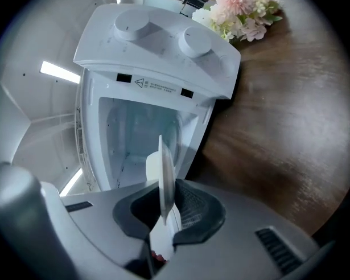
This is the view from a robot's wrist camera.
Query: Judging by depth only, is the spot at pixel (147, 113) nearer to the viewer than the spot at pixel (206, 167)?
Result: No
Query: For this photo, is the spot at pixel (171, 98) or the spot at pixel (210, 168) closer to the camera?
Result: The spot at pixel (171, 98)
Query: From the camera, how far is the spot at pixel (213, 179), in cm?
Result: Around 16.6 cm
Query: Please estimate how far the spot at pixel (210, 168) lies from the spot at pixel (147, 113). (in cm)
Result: Around 34.2 cm
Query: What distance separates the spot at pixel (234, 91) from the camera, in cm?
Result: Around 13.2 cm
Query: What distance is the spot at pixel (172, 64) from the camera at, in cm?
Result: Around 8.6 cm
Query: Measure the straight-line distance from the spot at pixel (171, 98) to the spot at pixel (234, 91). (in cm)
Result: Around 12.3 cm
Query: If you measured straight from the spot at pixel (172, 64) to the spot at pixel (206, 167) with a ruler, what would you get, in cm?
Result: Around 20.6 cm
